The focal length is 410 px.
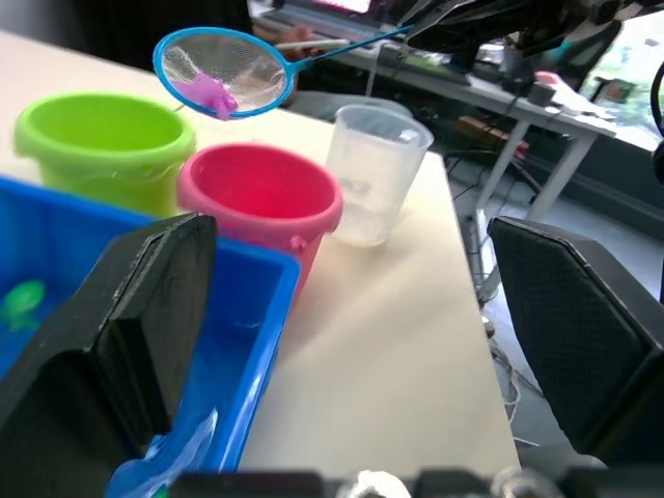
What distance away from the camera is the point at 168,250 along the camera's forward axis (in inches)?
2.72

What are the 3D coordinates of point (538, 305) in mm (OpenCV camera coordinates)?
(40, 11, 78)

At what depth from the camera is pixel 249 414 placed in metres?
0.17

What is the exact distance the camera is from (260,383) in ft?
0.59

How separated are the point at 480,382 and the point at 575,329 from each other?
270mm

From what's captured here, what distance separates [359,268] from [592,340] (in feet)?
1.11

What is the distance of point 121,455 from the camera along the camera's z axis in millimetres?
67

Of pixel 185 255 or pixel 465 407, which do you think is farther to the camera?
pixel 465 407

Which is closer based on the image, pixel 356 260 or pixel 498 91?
pixel 356 260

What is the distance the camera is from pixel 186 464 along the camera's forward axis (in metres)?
0.20

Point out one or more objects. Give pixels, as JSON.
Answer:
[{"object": "clear cup", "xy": [376, 171]}]

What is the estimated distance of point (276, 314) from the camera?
209 millimetres

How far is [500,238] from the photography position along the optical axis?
9.6cm

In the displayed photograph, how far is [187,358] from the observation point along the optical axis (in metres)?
0.08

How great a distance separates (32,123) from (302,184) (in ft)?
0.65

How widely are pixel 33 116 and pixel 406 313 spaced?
0.32m

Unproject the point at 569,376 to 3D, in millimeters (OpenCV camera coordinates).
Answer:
(42, 23, 70)

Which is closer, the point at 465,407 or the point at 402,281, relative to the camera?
the point at 465,407
